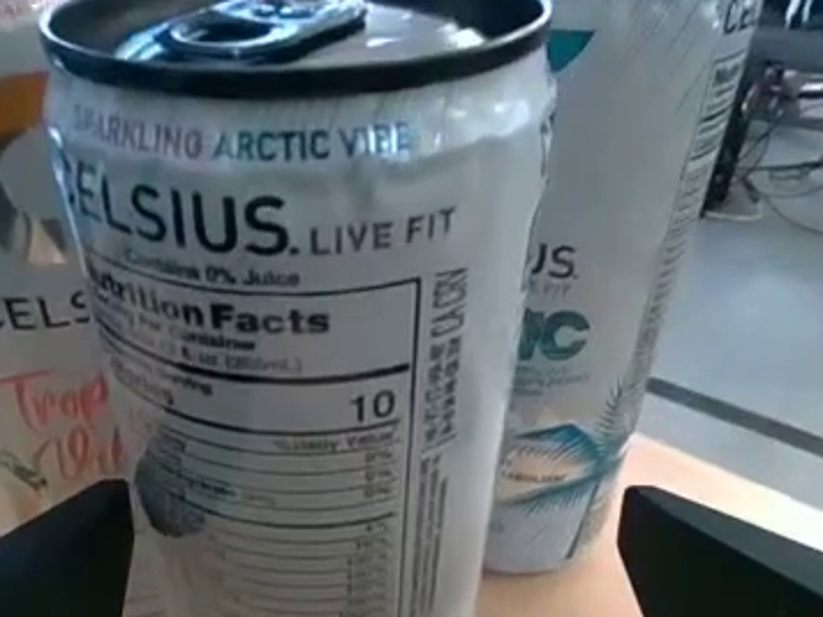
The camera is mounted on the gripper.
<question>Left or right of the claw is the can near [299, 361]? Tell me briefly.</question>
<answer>Should be left.</answer>
